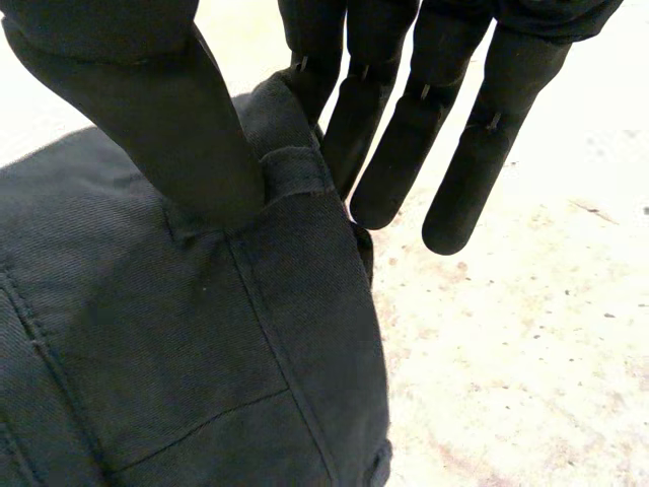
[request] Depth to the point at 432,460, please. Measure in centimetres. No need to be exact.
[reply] 58cm
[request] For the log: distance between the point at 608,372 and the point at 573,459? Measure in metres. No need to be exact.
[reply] 0.13m
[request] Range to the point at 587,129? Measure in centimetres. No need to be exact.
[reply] 56cm
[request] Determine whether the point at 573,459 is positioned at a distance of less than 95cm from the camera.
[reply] yes
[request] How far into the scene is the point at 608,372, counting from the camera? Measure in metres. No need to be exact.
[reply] 0.53m
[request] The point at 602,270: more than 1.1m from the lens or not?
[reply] no
